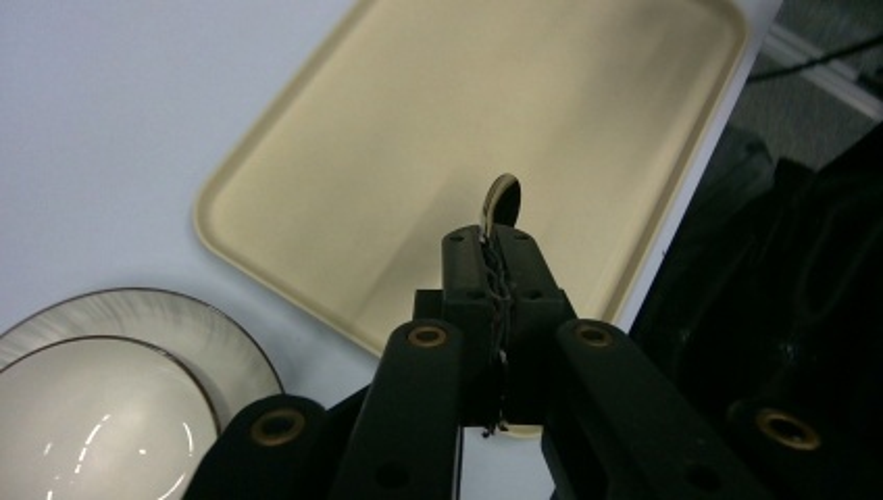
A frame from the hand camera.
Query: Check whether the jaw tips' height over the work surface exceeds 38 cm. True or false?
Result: False.
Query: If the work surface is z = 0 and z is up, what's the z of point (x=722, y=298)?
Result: ~0.0 cm.
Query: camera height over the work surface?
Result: ~28.6 cm.
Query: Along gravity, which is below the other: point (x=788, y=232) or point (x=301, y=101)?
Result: Point (x=301, y=101).
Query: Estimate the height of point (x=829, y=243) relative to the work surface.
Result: ~3.5 cm.
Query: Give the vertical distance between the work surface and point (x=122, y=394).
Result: ~4.7 cm.
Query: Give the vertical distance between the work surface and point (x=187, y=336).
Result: ~1.8 cm.
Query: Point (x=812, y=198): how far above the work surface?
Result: ~2.7 cm.
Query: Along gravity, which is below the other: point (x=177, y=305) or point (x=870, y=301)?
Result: Point (x=177, y=305).
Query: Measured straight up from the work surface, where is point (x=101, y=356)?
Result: ~6.2 cm.
